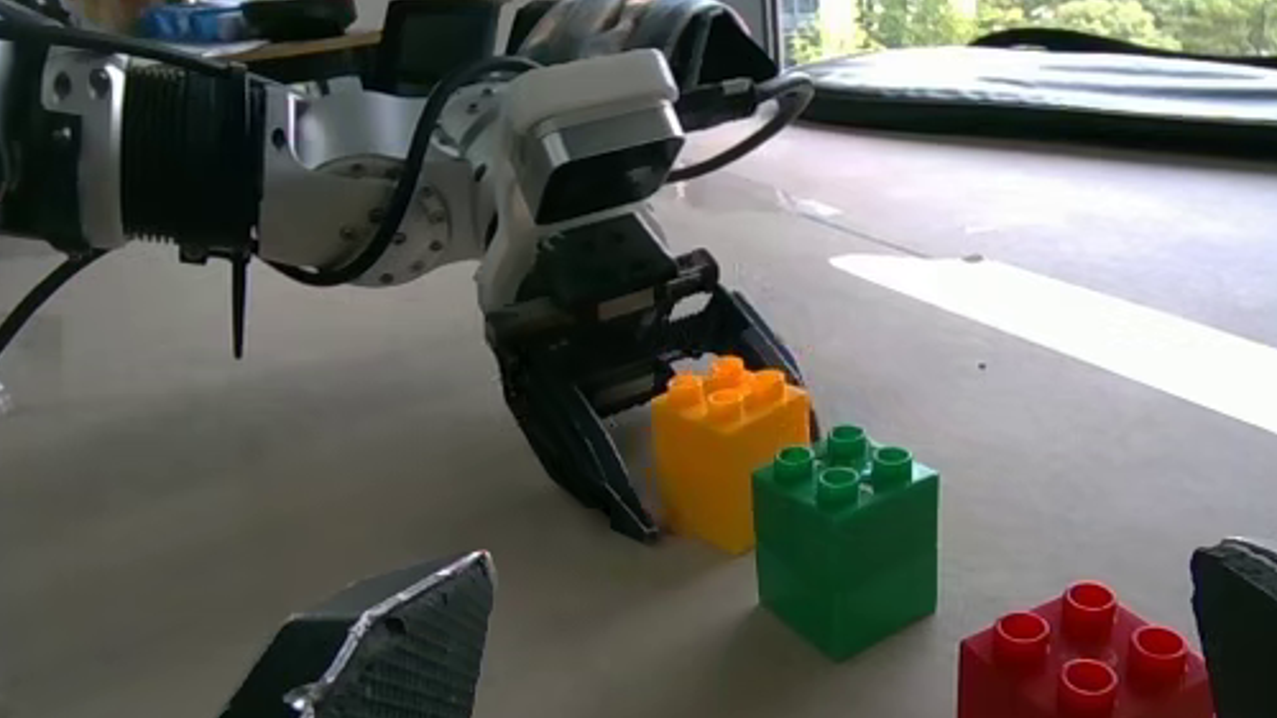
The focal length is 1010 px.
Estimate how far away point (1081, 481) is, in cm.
28.8
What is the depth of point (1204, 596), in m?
0.10
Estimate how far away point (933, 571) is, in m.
0.24
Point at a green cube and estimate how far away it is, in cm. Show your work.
Position in the image: (844, 507)
Endpoints: (846, 427), (846, 657)
Size in pixels = 657 − 427 = 230 px
True size ≈ 5.4 cm
Distance = focal length × true size / size in pixels = 1010 × 5.4 / 230 = 23.7 cm
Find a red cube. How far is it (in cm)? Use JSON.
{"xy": [1084, 709], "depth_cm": 15.9}
